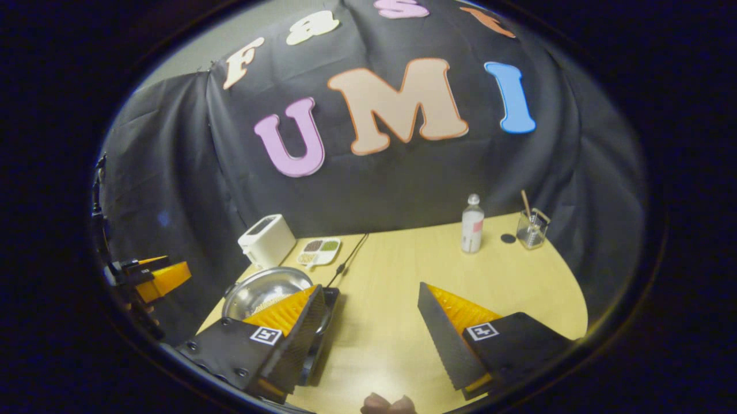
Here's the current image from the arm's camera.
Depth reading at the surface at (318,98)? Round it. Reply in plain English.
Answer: The surface at (318,98) is at a depth of 18 in.
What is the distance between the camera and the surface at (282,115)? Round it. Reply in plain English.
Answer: The camera is separated from the surface at (282,115) by 20 in.
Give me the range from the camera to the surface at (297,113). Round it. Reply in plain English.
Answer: The range from the camera to the surface at (297,113) is 20 in.
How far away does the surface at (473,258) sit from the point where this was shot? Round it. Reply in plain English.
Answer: The depth at the surface at (473,258) is 18 in.
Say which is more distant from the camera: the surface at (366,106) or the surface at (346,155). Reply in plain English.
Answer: Of the surface at (366,106) and the surface at (346,155), the one with the larger depth is the surface at (346,155).
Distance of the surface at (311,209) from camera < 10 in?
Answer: No.
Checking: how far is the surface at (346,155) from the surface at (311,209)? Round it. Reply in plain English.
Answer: As the crow flies, the surface at (346,155) to the surface at (311,209) is 11 in.
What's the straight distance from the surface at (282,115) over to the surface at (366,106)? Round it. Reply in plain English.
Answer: The surface at (282,115) and the surface at (366,106) are 11 in apart.
